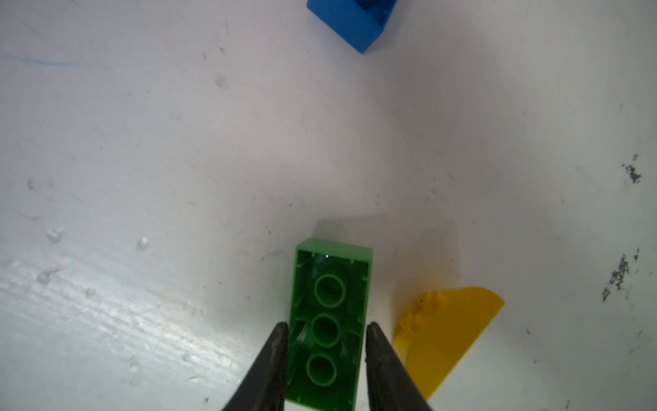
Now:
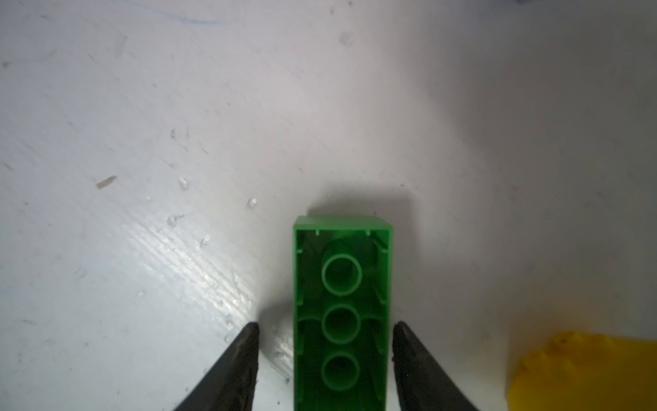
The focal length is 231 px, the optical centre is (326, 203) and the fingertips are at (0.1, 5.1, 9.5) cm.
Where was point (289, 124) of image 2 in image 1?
[174, 163]
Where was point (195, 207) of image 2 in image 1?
[74, 258]
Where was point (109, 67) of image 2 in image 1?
out of view
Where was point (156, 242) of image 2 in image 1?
[24, 304]
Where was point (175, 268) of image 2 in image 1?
[55, 326]
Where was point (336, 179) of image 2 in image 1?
[230, 207]
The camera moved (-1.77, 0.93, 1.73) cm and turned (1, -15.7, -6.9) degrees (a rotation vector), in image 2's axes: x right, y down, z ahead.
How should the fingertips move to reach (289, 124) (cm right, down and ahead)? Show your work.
Match in image 1: (174, 163)
Lens distortion: small, but non-square pixels can throw off triangulation
Estimated depth ≈ 9.0 cm
Right of the camera ≈ -1.4 cm
Down from the camera ≈ -2.8 cm
Offset = (right, down, depth) − fingertips = (-1.4, -2.8, 9.0) − (0.1, 5.1, 9.5) = (-1.5, -7.9, -0.5) cm
If I closed now, would that point be between the fingertips? no
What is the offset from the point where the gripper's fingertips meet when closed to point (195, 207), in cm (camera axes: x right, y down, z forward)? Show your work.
Match in image 1: (74, 258)
Lens distortion: small, but non-square pixels can throw off triangulation
Estimated depth ≈ 9.1 cm
Right of the camera = (x − centre x) × depth / focal length = (195 − 326) × 9.1 / 231 = -5.2 cm
Down from the camera = (y − centre y) × depth / focal length = (207 − 203) × 9.1 / 231 = 0.2 cm
Offset = (right, down, depth) − fingertips = (-5.2, 0.2, 9.1) − (0.1, 5.1, 9.5) = (-5.3, -4.9, -0.4) cm
If I closed now, would that point be between the fingertips? no
